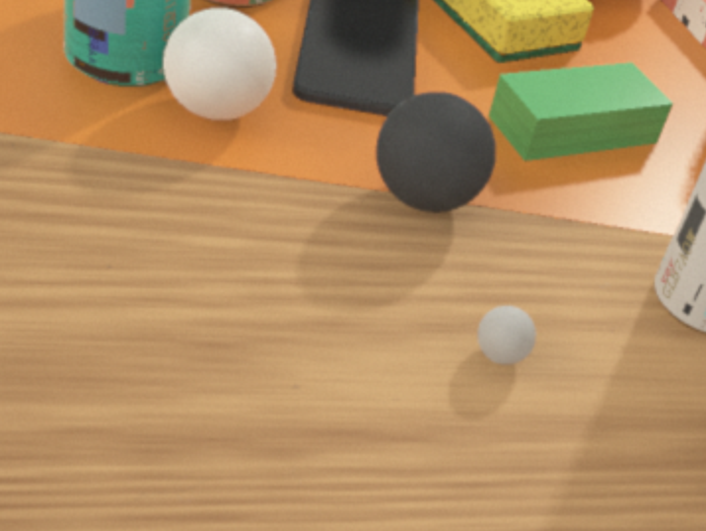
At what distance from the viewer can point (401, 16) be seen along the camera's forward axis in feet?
2.26

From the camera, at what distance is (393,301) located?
510 mm

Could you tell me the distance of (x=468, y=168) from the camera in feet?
1.72

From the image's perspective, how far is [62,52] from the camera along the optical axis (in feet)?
2.02

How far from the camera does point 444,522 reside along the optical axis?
42.4cm

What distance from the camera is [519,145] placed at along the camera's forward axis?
0.61 metres

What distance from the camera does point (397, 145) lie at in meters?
0.53

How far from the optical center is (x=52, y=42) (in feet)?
2.03
